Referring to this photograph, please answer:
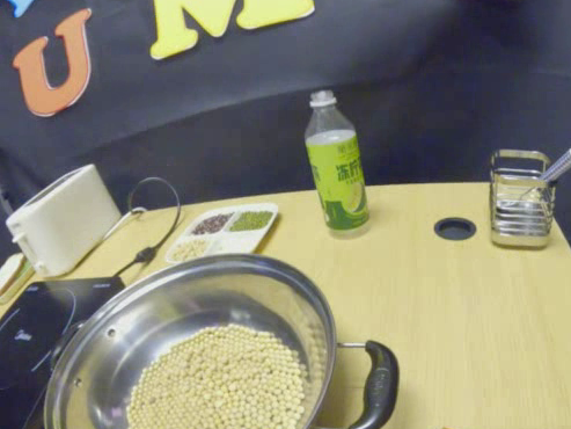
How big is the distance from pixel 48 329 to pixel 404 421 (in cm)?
44.5

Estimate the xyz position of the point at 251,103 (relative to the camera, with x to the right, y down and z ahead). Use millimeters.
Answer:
(-74, -253, 714)

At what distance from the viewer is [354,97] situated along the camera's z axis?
2.146 feet

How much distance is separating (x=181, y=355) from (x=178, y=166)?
58.2cm

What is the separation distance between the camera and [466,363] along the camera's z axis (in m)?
0.257

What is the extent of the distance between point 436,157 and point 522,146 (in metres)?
0.171

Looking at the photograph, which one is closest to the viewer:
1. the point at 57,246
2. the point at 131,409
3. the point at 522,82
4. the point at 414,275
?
the point at 131,409

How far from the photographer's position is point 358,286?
39.1 centimetres

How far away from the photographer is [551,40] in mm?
467

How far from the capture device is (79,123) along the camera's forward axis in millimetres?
814

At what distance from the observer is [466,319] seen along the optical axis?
30.1 centimetres

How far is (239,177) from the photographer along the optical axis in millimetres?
803

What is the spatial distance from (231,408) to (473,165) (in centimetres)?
62.2

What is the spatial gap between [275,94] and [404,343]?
0.575 metres

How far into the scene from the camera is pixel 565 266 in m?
0.319

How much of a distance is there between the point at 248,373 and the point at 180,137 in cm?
63.9

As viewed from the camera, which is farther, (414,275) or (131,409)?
(414,275)

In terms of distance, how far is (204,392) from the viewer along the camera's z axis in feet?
0.947

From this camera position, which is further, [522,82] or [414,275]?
[522,82]

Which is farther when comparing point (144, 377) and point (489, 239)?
point (489, 239)

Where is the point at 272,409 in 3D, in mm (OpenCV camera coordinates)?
(-16, 171, 255)

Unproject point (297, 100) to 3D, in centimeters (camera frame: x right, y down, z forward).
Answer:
(1.3, -25.1, 68.7)

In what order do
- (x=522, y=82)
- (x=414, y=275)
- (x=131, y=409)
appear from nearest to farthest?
(x=131, y=409)
(x=414, y=275)
(x=522, y=82)
